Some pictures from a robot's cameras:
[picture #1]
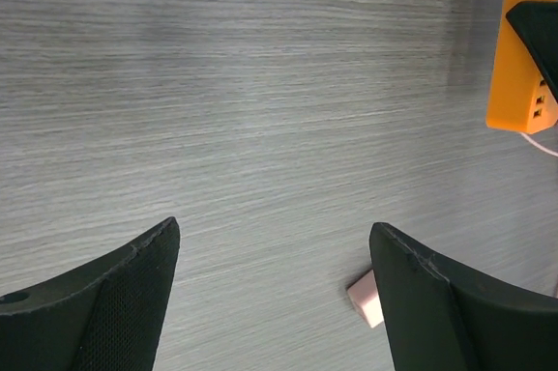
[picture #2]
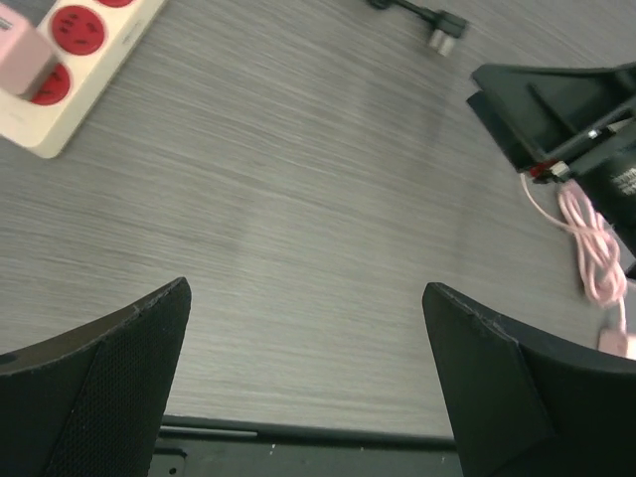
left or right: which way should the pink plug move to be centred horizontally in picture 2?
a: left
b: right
b: right
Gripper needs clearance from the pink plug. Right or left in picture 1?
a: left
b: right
a: left
